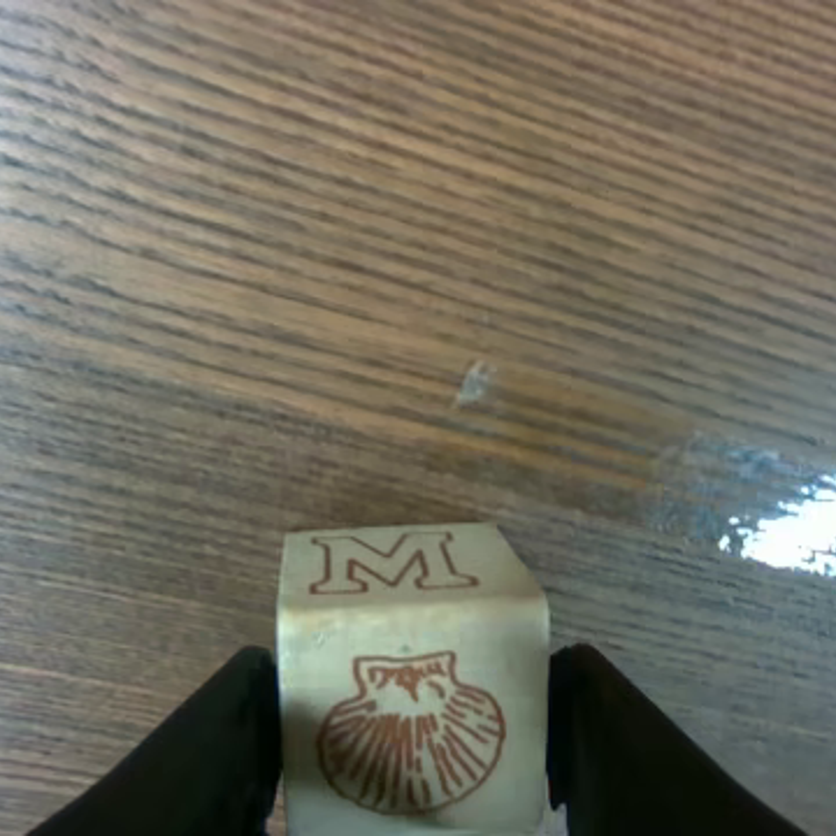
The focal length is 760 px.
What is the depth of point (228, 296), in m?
0.10
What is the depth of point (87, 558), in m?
0.11
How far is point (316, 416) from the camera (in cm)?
10.7
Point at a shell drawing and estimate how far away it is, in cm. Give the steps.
Pixel: (414, 732)
Endpoints: (320, 741), (505, 726)
Span in the image = √((505 - 320)² + (741 - 726)²) = 186 px
Physical span ≈ 2.1 cm
Depth = focal length × physical span / span in the image = 760 × 2.1 / 186 = 8.6 cm
